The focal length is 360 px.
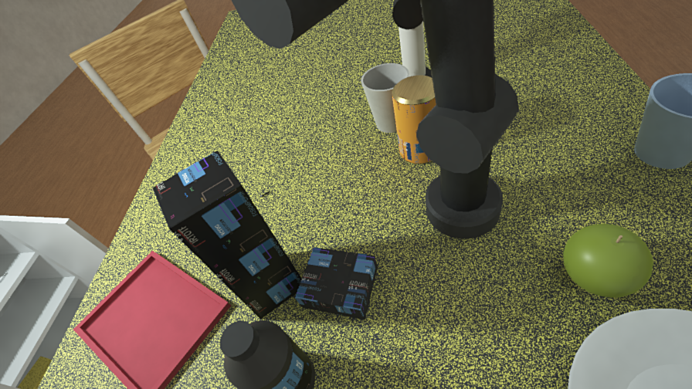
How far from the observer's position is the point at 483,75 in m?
0.322

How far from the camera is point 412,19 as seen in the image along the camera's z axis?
56.9 centimetres

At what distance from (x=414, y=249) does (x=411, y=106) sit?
192 mm

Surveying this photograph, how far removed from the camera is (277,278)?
432 millimetres

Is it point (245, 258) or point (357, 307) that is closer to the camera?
point (245, 258)

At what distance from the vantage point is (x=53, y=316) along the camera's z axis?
40.39 inches

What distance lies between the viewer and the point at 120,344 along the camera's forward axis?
0.476m

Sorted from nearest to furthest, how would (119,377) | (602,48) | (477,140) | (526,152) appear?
(477,140), (119,377), (526,152), (602,48)

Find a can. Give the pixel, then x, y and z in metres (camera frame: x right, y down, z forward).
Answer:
(410, 113), at (0.089, -0.112, 0.498)

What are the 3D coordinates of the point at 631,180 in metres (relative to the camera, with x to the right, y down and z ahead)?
(0.376, -0.018, 0.478)

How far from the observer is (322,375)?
40.2 cm

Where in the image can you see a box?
(228, 233)

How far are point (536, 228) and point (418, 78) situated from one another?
10.08 inches

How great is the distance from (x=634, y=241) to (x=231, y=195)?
1.279 ft

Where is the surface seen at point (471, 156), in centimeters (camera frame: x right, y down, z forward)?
(12.4, -3.8, 35.9)

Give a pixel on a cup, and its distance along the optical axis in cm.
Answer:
[666,126], 43.3 cm

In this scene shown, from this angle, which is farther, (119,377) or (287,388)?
(119,377)

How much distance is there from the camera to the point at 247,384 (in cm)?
31.5

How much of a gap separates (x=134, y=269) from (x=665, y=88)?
2.526 ft

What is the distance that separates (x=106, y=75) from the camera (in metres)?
1.258
